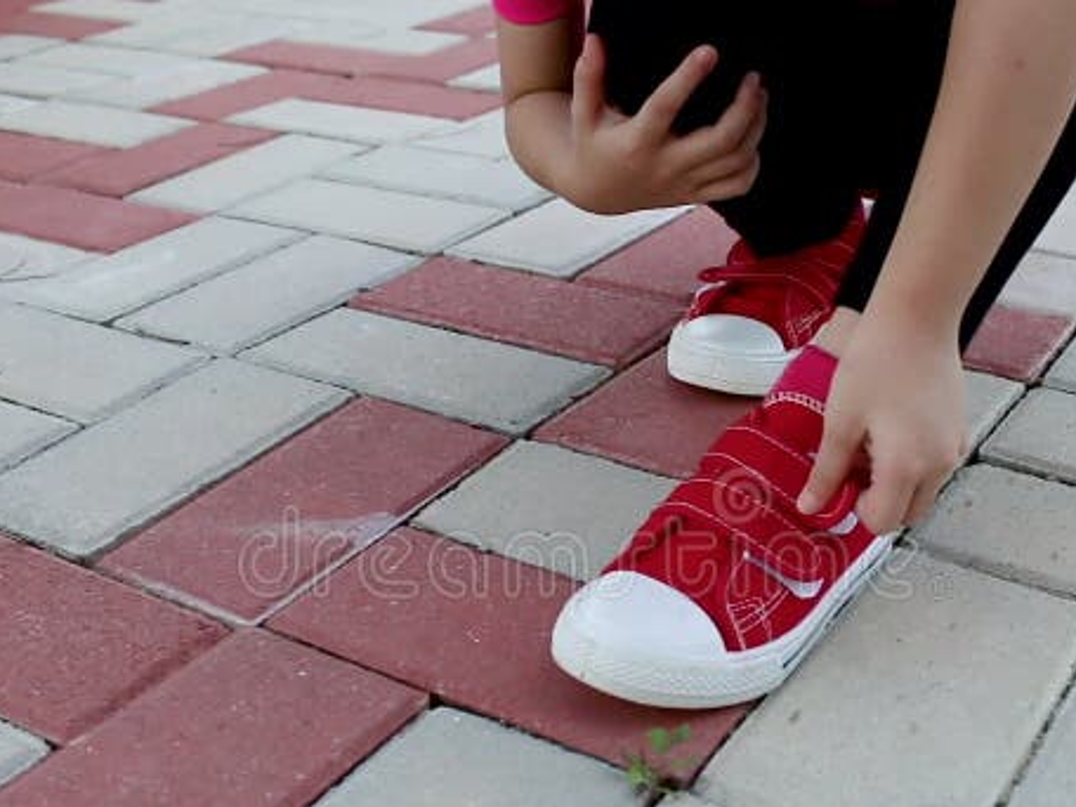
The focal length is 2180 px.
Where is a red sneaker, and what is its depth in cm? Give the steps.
Location: (725, 567)
Edges: (621, 694), (834, 359)
Size in the image = sqrt((834 - 621)^2 + (694 - 359)^2) = 397 px
Physical size: about 14.1 cm
Distance from the camera = focal length * physical size / size in the image = 2180 * 14.1 / 397 = 77.4 cm
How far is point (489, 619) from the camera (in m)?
0.801
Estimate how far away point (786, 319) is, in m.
0.966
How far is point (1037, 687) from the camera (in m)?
0.759
